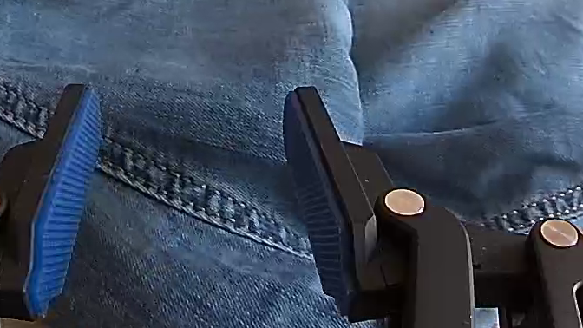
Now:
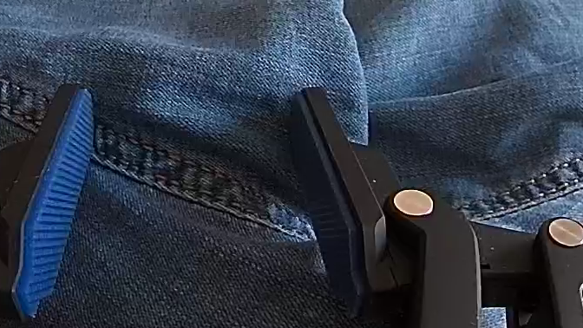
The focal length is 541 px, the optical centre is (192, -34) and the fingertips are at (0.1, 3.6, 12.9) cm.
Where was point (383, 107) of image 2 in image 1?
[380, 139]
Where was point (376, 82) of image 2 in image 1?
[375, 115]
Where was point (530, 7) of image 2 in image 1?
[517, 55]
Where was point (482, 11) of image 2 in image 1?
[474, 57]
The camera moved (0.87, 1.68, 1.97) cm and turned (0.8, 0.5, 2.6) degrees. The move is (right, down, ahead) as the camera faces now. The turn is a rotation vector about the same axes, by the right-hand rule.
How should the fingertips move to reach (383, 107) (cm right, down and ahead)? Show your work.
Match in image 1: (380, 139)
Lens distortion: too large to triangulate
Depth ~ 13.7 cm
Right of the camera ~ 5.2 cm
Down from the camera ~ 3.8 cm
From the fingertips = (right, down, depth) - fingertips = (5.2, 3.8, 13.7) - (0.1, 3.6, 12.9) = (5.1, 0.2, 0.8) cm
If I closed now, would that point be between the fingertips? no
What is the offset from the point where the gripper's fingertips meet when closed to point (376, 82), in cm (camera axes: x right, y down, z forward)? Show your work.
Match in image 1: (375, 115)
Lens distortion: too large to triangulate
Depth ~ 14.1 cm
Right of the camera ~ 5.1 cm
Down from the camera ~ 3.2 cm
From the fingertips = (right, down, depth) - fingertips = (5.1, 3.2, 14.1) - (0.1, 3.6, 12.9) = (5.0, -0.4, 1.2) cm
If I closed now, would that point be between the fingertips? maybe
